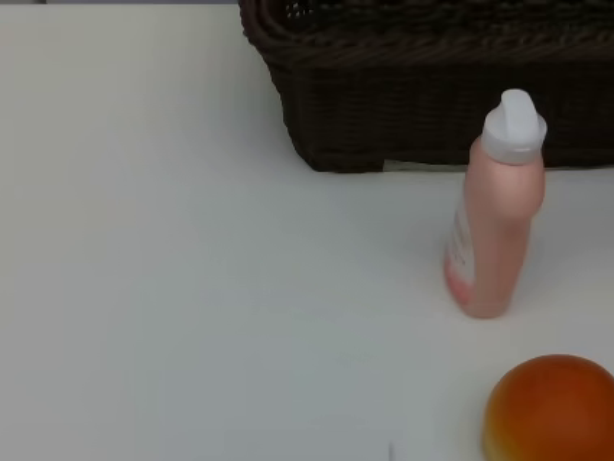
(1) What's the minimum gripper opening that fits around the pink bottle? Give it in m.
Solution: 0.038 m
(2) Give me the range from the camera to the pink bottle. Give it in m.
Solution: 0.421 m
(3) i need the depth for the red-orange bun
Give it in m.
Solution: 0.386 m
